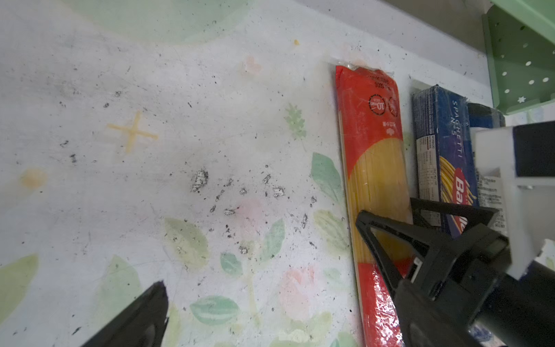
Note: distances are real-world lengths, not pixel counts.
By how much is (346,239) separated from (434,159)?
14.1 centimetres

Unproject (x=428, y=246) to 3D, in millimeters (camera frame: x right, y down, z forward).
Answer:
(109, 49, 165)

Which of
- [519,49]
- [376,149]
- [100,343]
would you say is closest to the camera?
[100,343]

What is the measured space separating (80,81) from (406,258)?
288 millimetres

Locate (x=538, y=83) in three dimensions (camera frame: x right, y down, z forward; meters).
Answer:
(0.399, -0.129, 0.335)

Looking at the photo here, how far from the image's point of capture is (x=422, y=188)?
0.874ft

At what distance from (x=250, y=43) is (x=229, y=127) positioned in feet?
0.26

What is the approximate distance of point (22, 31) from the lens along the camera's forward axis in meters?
0.16

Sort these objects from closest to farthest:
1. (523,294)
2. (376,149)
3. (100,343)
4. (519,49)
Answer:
1. (100,343)
2. (523,294)
3. (376,149)
4. (519,49)

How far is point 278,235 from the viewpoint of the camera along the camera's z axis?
0.20 meters

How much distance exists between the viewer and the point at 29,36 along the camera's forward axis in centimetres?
15.8

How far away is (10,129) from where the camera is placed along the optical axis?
150mm

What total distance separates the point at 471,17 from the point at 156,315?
1.692ft

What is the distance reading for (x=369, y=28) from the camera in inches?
10.55

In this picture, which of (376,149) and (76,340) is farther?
(376,149)

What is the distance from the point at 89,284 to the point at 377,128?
255 millimetres

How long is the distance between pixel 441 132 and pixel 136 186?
31.0 centimetres

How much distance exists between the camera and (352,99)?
0.23 m

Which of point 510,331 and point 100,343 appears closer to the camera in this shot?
point 100,343

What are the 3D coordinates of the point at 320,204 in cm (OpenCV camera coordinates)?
(4.1, 2.7, 21.9)

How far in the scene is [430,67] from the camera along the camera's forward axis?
0.30 meters

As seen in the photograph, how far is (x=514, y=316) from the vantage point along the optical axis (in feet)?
0.46

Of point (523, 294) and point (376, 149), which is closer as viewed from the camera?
point (523, 294)
